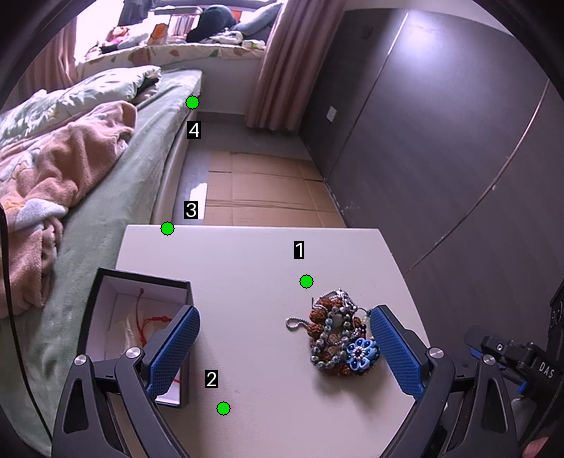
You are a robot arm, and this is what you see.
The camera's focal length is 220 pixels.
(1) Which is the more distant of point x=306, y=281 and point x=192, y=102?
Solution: Looks like point x=192, y=102.
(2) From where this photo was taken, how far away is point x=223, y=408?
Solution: Approximately 166 mm.
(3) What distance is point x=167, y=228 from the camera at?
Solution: I'd say 276 mm.
